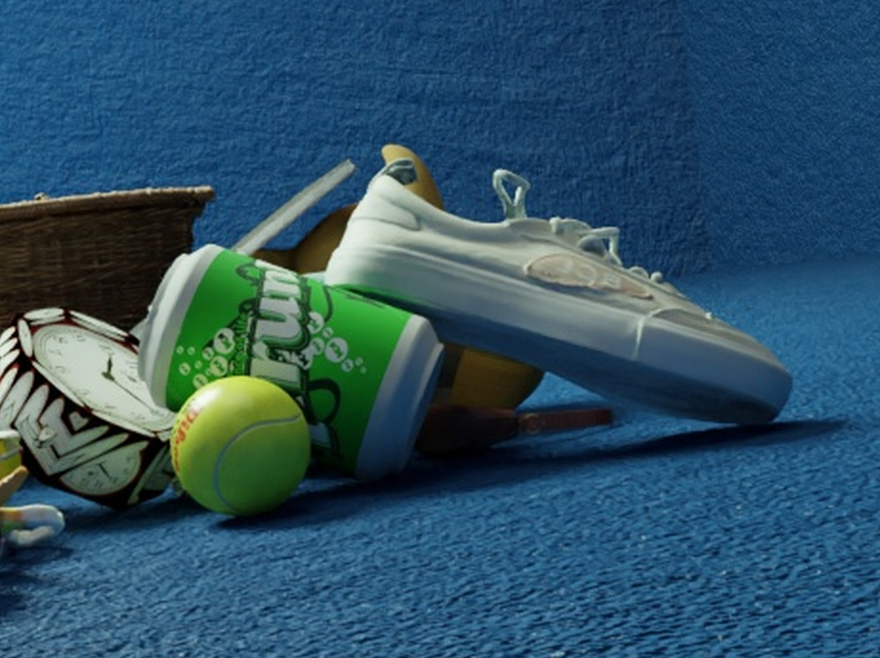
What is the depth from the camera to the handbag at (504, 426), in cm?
96.8
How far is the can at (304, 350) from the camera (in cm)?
88.0
